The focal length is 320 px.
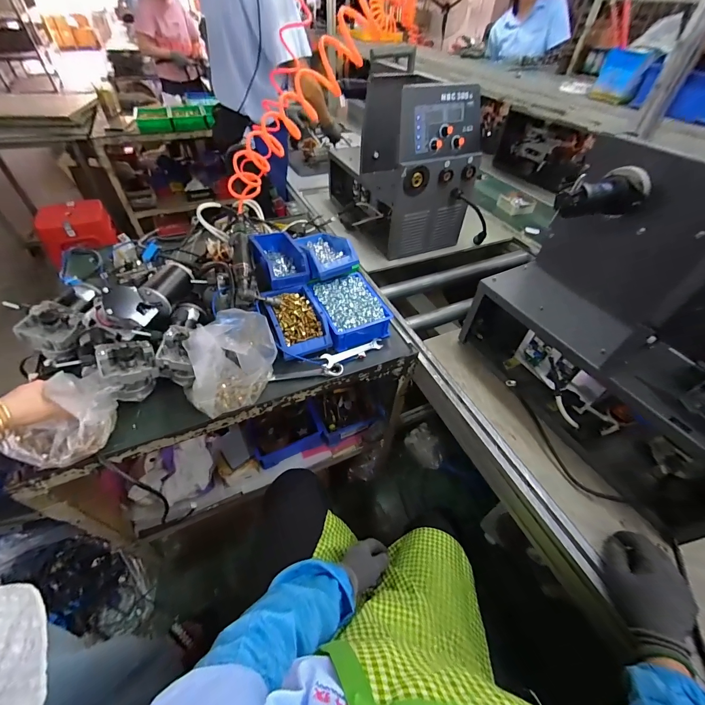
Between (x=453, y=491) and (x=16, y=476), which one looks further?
(x=453, y=491)

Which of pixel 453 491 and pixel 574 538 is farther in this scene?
pixel 453 491

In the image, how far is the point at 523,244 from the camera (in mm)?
1181

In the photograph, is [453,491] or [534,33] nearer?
[453,491]

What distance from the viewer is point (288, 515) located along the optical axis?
0.728 m

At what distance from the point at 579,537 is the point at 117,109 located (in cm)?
303.7

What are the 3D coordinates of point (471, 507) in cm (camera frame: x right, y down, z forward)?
(43.4, 56.7, 118.1)

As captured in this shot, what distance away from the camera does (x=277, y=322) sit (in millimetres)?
701

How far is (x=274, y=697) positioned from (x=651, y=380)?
60.8 centimetres

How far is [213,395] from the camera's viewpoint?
0.607 metres

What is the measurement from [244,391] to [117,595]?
0.961 m

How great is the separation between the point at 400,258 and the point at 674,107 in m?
0.717

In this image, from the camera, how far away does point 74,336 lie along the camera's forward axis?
65.9 cm

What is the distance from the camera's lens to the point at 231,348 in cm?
64.5

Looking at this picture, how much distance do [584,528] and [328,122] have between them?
167.9 cm

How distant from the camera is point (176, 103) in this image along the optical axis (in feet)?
6.488

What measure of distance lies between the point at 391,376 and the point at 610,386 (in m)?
0.606

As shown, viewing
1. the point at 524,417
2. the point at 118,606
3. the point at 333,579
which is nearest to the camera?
the point at 333,579

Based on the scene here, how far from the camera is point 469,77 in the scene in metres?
1.291

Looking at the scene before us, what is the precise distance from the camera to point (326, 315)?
28.82 inches

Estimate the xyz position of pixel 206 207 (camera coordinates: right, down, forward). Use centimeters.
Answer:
(-36.8, -36.6, 81.3)

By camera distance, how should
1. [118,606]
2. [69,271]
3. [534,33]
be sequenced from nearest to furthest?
1. [69,271]
2. [118,606]
3. [534,33]

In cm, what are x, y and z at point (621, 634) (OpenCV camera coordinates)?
(36.9, 38.7, 44.3)
